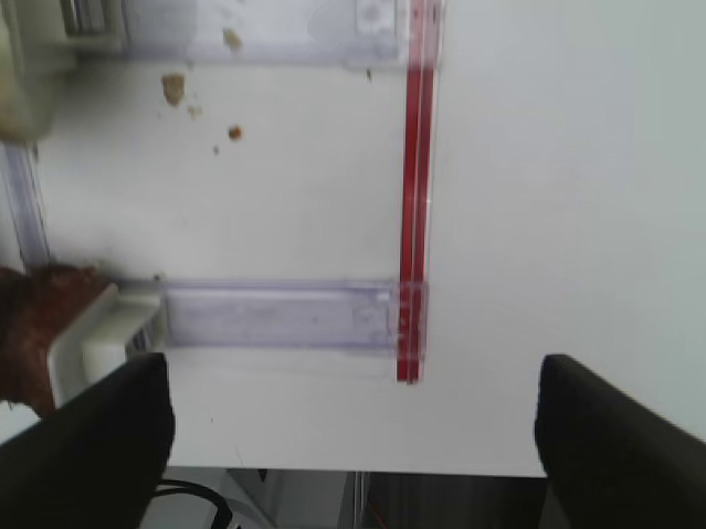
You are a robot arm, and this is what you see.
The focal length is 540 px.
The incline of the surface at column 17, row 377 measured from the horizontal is 7°.
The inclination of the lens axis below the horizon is 67°.
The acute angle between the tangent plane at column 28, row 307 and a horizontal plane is 74°.
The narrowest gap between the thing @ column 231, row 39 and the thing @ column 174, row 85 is 2.1 cm.
